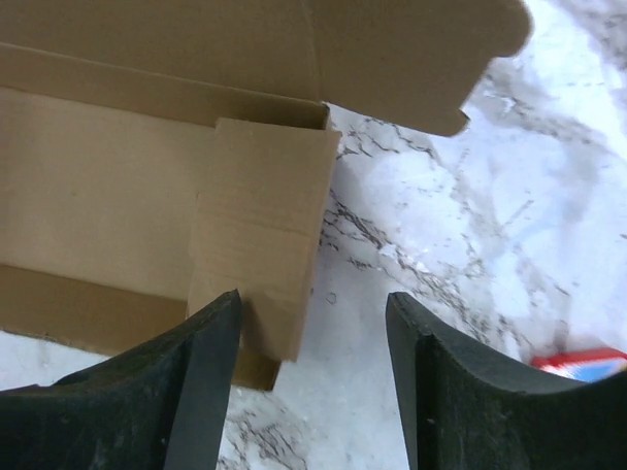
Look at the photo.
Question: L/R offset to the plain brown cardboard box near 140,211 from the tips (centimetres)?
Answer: 8.9 cm left.

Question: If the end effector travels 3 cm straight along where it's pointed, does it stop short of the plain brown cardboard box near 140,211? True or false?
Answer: True.

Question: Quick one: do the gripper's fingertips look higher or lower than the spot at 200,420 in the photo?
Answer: Higher.

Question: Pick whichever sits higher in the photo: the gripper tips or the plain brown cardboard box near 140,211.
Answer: The plain brown cardboard box near 140,211.

